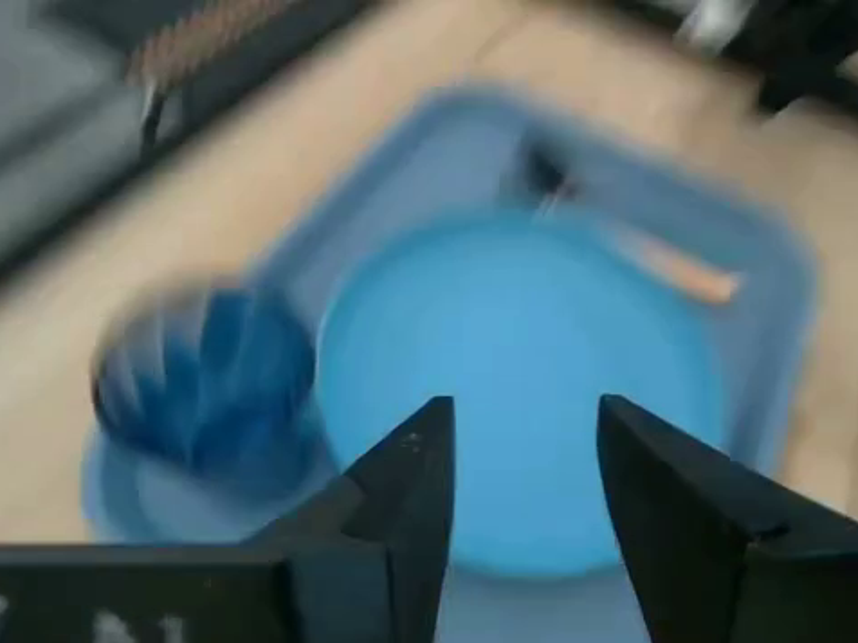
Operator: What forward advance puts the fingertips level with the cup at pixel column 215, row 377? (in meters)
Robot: 0.125 meters
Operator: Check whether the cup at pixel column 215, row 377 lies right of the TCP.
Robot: No
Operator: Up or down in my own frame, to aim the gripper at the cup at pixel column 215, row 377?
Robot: Down
